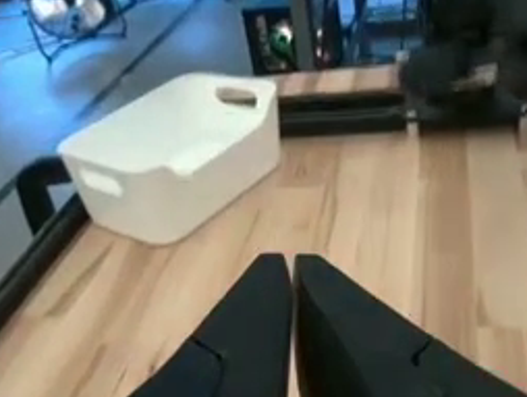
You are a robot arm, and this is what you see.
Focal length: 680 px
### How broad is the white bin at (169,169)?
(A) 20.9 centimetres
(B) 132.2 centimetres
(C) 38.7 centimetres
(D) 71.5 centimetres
(A) 20.9 centimetres

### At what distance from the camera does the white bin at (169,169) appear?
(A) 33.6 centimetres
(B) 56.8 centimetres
(B) 56.8 centimetres

